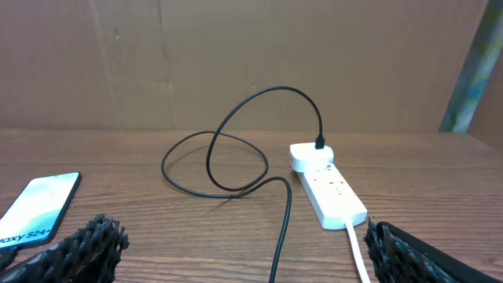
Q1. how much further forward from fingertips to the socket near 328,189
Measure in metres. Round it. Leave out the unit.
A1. 0.24

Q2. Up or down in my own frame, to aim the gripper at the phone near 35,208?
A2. down

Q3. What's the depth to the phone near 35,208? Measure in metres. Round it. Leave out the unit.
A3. 0.36

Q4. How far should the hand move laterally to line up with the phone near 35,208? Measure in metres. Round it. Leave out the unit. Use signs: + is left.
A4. 0.31

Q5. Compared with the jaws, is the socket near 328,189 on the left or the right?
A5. right

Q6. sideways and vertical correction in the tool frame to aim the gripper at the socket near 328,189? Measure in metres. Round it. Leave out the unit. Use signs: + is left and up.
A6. [-0.12, -0.15]

